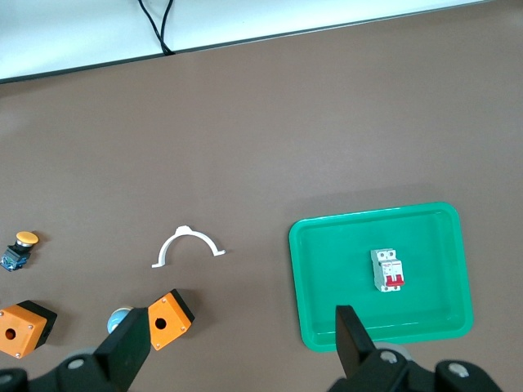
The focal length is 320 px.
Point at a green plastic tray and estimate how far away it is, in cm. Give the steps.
Pixel: (331, 247)
Endpoints: (296, 288), (465, 267)
Size in the image = √((465 − 296)² + (288 − 267)²) = 170 px
Real size ≈ 32.9 cm
Depth = focal length × real size / size in the image = 320 × 32.9 / 170 = 61.9 cm
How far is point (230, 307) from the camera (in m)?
0.652
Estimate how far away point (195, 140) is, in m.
0.663
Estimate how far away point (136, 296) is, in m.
0.661
